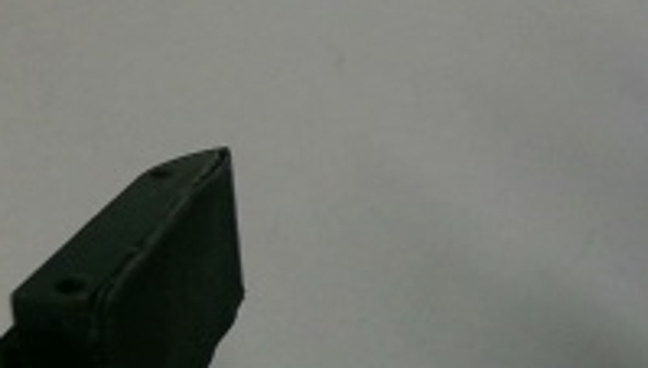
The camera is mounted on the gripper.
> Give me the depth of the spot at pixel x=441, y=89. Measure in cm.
17.3cm
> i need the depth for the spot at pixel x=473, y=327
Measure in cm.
14.0cm
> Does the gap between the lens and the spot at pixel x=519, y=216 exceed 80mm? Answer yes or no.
yes
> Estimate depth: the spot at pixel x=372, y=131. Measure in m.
0.170m
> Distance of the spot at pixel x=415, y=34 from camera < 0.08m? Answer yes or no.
no
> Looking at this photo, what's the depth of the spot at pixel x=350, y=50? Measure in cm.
18.5cm
